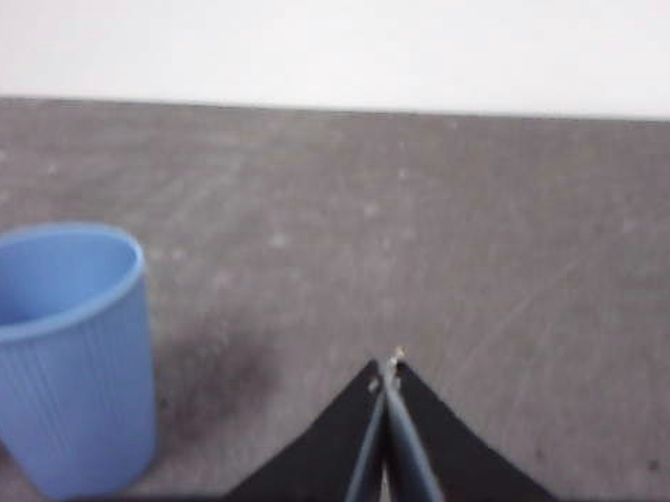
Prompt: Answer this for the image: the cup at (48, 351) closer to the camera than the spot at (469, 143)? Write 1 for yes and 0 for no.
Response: 1

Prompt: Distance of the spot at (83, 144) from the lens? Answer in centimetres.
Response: 69.5 centimetres.

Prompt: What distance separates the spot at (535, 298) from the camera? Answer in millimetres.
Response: 406 millimetres.

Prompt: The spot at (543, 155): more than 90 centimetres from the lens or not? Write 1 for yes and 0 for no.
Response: 0

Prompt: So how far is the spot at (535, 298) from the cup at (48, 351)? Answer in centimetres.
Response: 28.6 centimetres.

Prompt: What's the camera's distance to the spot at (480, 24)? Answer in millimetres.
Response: 673 millimetres.

